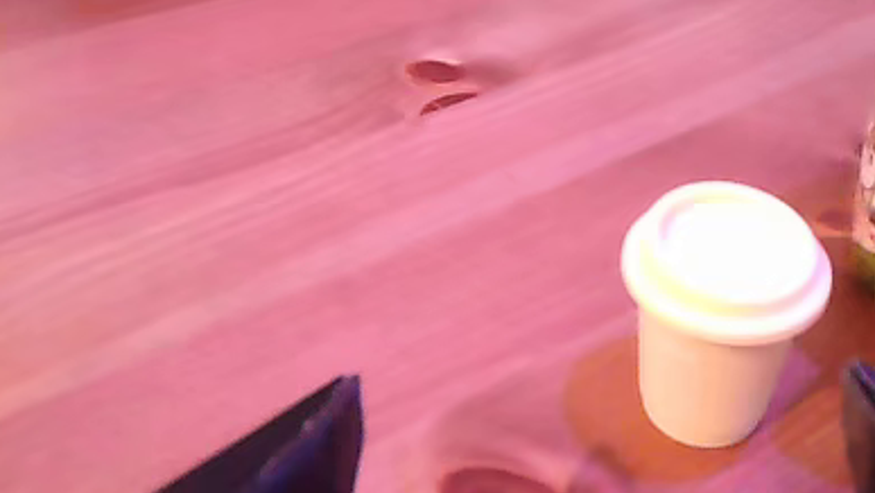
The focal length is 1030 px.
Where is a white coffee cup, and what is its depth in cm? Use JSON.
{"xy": [726, 270], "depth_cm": 17.6}
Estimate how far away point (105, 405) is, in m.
0.197
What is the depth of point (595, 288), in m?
0.230
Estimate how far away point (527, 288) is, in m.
0.229
